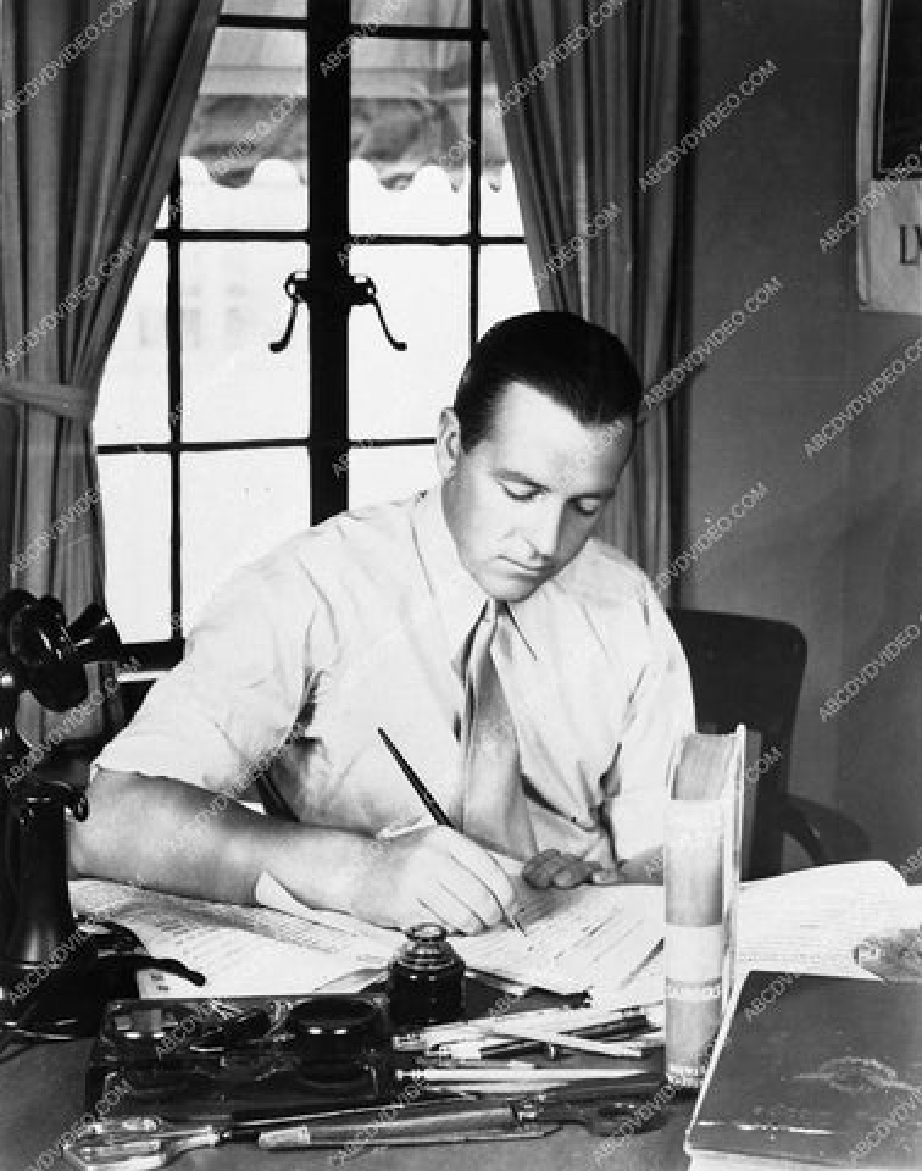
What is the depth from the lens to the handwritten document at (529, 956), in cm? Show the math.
Opposite edges: (258, 902), (662, 915)
Actual size across the line of sight ≈ 29.3 cm
Apparent size = √((662 - 258)² + (915 - 902)²) = 404 px
Focal length ≈ 2820 px
Distance = focal length × actual size / apparent size = 2820 × 29.3 / 404 = 204.5 cm
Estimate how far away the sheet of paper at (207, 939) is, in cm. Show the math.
Opposite edges: (72, 906), (384, 960)
Actual size across the line of sight ≈ 22.7 cm
Apparent size = √((384 - 72)² + (960 - 906)²) = 317 px
Distance = focal length × actual size / apparent size = 2820 × 22.7 / 317 = 201.9 cm
